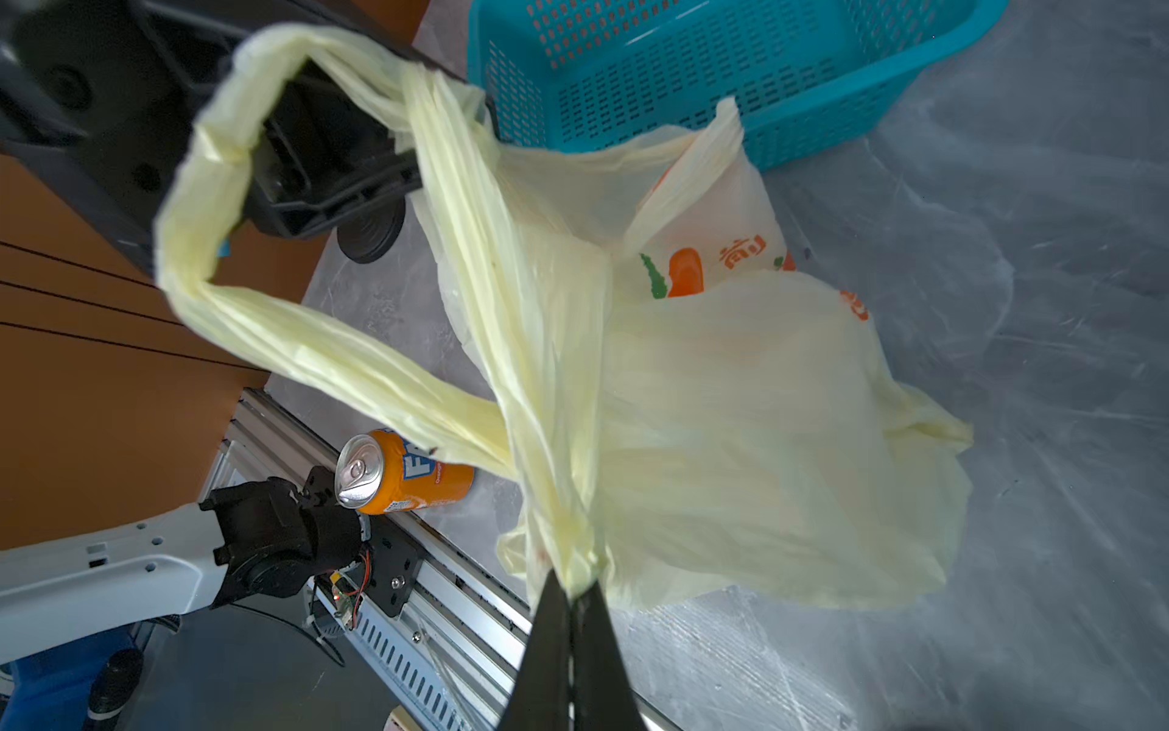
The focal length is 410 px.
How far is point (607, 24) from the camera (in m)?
0.434
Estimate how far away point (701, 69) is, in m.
0.408
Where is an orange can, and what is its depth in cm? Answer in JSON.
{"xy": [391, 478], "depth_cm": 32.4}
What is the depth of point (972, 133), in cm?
30.7
